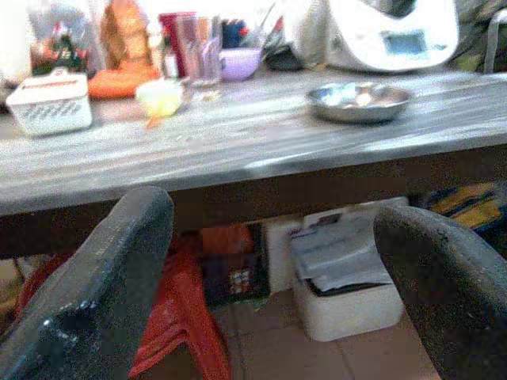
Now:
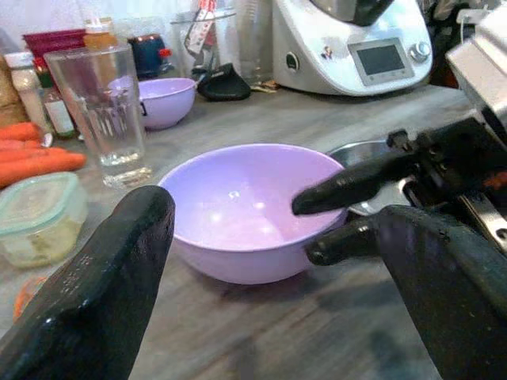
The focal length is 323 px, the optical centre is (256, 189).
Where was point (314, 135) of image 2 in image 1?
hidden
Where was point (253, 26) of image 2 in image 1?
[314, 18]
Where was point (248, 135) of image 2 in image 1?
[288, 87]
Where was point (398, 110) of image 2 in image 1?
[407, 81]
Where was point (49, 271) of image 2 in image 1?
[162, 121]
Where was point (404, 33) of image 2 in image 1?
[431, 26]
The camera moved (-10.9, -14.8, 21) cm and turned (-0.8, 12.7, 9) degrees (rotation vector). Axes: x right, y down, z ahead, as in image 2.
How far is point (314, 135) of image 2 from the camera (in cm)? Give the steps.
Match in image 1: hidden, so can't triangulate
Depth ≈ 46.1 cm
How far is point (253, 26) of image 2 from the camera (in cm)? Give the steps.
Match in image 1: (314, 18)
Lens distortion: small
With the camera's turn undone = (314, 18) rotated by (0.8, -12.7, -9) degrees = (214, 12)
Shift in x = 214 - 253 = -39 px
Pixels from centre = 214 - 256 = -42 px
Depth = (focal length × move right - pixels from centre × move ahead) / shift = (323 × (-10.9) - (-42) × 21) / (-39) = (-3520.7 - (-882)) / (-39) = -2638.7 / (-39) = 67.7 cm
